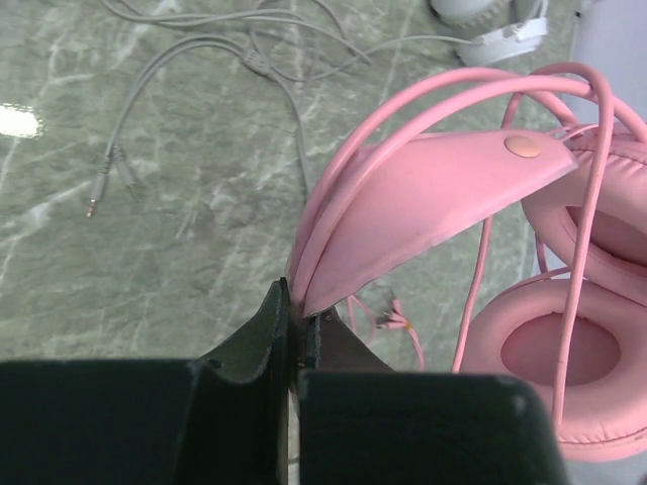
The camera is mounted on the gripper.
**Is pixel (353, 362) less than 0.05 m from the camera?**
no

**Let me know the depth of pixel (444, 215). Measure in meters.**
0.114 m

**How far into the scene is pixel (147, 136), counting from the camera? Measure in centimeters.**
31.9 cm

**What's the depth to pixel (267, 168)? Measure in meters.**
0.383 m

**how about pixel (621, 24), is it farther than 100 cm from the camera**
no

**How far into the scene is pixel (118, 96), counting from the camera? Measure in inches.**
11.9 in

